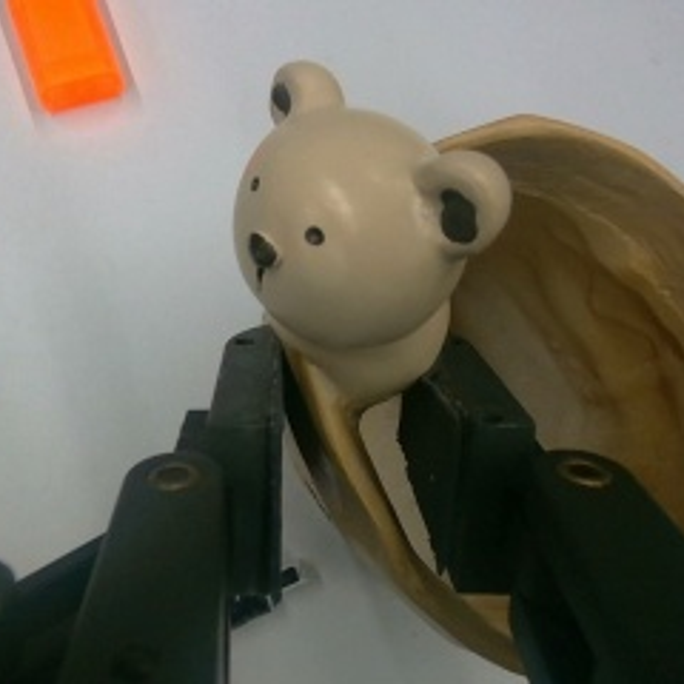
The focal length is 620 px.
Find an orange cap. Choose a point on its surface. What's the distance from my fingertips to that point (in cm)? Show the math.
Where the fingertips would meet: pixel (338, 377), depth ≈ 11.2 cm
Orange cap: pixel (61, 32), depth ≈ 16.8 cm
Ahead = object depth − fingertip depth = 16.8 − 11.2 = 5.6 cm
Right of the fingertips ≈ -7.1 cm
Down from the fingertips ≈ -9.1 cm
Total distance = √(ahead² + right² + down²) = √(5.6² + (-7.1)² + (-9.1)²) = 12.8 cm
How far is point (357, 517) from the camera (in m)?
0.094
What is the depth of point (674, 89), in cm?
19.9
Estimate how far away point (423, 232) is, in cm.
7.0
